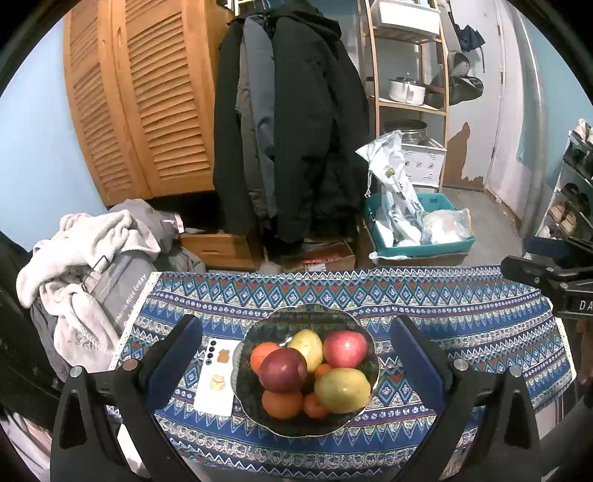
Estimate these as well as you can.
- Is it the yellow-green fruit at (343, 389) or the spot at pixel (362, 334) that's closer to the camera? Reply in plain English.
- It looks like the yellow-green fruit at (343, 389) is nearer.
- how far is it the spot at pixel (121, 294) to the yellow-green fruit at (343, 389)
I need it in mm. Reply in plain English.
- ~537 millimetres
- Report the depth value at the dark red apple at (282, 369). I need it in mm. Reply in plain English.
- About 274 millimetres from the camera.
